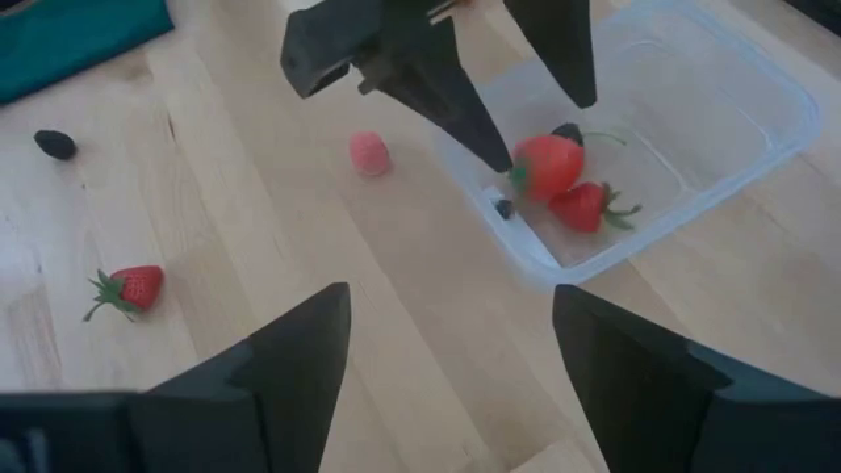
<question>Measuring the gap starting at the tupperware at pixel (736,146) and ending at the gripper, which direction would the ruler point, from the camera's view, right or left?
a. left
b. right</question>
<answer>a. left</answer>
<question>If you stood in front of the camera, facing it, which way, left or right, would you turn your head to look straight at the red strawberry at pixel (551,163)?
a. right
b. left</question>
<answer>b. left</answer>
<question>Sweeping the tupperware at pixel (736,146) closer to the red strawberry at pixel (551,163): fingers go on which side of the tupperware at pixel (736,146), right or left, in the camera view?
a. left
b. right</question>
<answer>b. right</answer>
